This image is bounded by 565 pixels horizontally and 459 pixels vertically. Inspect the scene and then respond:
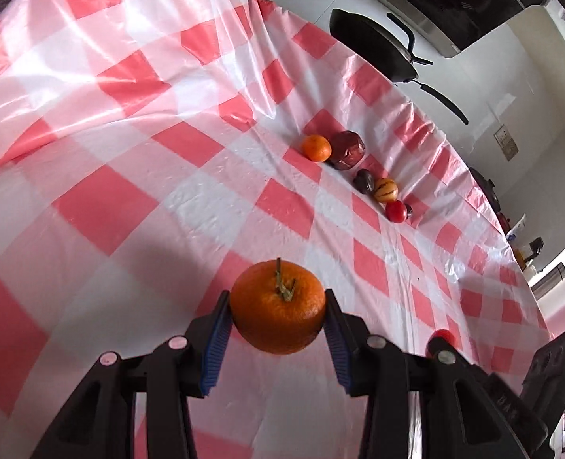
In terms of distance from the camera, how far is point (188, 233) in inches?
5.89

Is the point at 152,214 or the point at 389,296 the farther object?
the point at 389,296

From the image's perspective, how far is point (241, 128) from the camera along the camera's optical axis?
28.3cm

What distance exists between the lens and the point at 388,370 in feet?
0.195

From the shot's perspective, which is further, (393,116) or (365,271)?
(393,116)

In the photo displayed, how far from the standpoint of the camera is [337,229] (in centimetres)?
25.8

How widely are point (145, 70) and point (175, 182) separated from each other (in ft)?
0.391

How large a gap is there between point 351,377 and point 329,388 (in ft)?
0.292

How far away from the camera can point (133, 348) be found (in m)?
0.089

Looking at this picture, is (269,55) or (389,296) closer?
(389,296)

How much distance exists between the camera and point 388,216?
0.378 meters

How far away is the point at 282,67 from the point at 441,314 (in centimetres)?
45.7

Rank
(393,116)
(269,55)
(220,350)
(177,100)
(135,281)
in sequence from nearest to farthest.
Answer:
(220,350)
(135,281)
(177,100)
(269,55)
(393,116)

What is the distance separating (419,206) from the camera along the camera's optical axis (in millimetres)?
413

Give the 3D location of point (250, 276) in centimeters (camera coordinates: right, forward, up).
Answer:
(-1.4, 10.3, -2.0)

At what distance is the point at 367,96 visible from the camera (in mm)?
332

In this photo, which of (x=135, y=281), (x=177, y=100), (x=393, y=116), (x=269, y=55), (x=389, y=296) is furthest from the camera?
(x=393, y=116)

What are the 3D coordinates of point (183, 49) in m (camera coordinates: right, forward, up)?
(-0.102, 0.187, 0.190)

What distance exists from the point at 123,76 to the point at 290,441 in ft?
0.953

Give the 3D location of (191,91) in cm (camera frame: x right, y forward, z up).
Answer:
(-9.2, 21.0, 14.3)

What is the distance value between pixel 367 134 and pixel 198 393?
0.408m

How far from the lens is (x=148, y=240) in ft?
0.423

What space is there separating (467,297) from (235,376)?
51.5 cm
